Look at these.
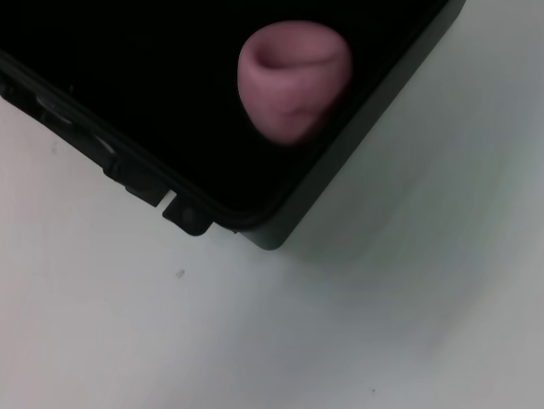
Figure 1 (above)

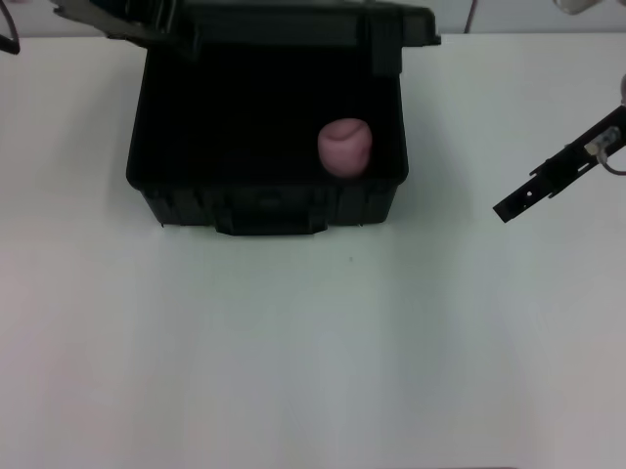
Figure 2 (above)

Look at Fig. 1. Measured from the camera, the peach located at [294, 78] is 0.275 m away.
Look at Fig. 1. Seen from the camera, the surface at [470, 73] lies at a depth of 0.332 m.
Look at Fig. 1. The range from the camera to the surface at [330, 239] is 0.324 m.
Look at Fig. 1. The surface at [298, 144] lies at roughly 0.302 m from the camera.
